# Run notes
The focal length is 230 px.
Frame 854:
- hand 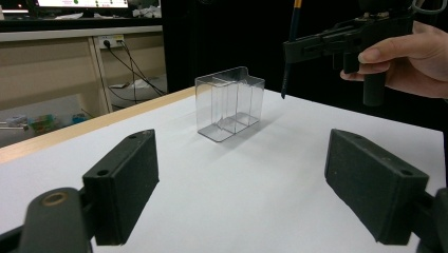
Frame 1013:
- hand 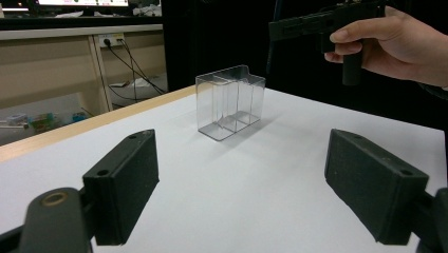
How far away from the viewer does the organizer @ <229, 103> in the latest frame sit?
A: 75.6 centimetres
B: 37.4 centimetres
B: 37.4 centimetres

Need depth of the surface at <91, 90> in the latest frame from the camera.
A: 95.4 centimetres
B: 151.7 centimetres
B: 151.7 centimetres

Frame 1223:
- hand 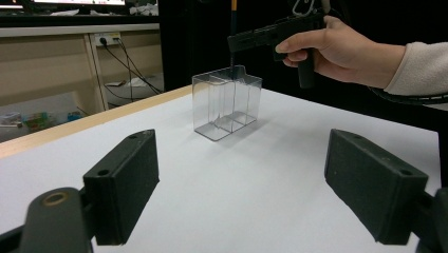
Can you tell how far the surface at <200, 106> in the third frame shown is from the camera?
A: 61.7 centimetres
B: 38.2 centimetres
B: 38.2 centimetres

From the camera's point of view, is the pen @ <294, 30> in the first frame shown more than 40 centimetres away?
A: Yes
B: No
B: No

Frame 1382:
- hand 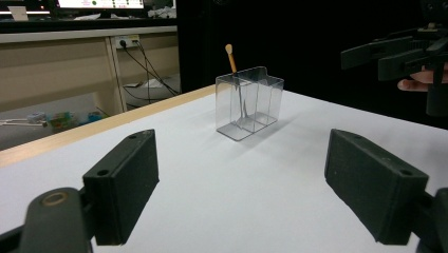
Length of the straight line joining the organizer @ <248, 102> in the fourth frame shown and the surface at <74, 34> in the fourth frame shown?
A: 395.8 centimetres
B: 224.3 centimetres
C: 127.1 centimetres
C: 127.1 centimetres

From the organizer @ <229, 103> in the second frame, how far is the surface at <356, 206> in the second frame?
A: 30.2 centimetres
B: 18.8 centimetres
A: 30.2 centimetres

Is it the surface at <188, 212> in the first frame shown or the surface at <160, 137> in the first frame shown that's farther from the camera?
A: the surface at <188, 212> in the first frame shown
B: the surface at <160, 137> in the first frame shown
B: the surface at <160, 137> in the first frame shown

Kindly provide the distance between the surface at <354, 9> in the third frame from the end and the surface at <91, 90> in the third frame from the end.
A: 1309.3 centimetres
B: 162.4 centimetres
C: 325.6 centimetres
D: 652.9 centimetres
B: 162.4 centimetres

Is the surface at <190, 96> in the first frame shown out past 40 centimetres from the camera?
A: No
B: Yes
B: Yes

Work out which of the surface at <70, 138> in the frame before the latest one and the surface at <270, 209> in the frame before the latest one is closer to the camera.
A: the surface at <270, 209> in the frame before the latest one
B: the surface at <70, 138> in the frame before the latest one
A: the surface at <270, 209> in the frame before the latest one

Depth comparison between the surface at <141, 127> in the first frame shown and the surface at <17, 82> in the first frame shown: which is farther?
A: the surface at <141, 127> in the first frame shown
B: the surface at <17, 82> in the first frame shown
B: the surface at <17, 82> in the first frame shown

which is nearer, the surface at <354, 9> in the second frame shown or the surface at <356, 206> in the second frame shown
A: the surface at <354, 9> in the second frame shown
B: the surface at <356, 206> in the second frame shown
B: the surface at <356, 206> in the second frame shown

